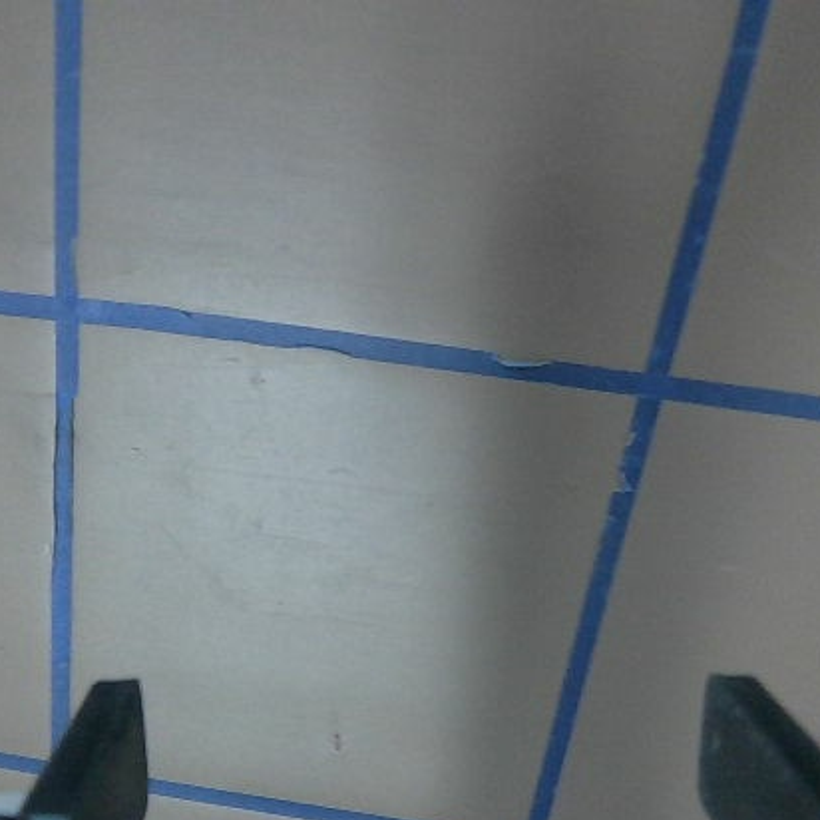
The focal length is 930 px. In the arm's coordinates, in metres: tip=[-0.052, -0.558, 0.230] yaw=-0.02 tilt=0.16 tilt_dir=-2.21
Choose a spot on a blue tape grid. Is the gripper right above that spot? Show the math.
Blue tape grid: at (649, 387)
Where the gripper would land: (447, 380)
Error right in the picture ≈ 0.080 m
Error up in the picture ≈ -0.003 m
Picture right, in the arm's axes = (cos(yaw), sin(yaw)) = (cos(-0.02), sin(-0.02)) = (1.000, -0.020)
Picture up, in the arm's axes = (-sin(yaw), cos(yaw)) = (0.020, 1.000)
Move = error right · picture right + error up · picture up = 0.080 · (1.000, -0.020) + (-0.003) · (0.020, 1.000) = (0.080, -0.005) m
New position = tip + move = (-0.052, -0.558) + (0.080, -0.005) = (0.028, -0.563) m
Distance to move = √(0.080² + (-0.005)²) = 0.080 m
Lined up (within 0.02 m)? 0.080 ≥ 0.02, so no
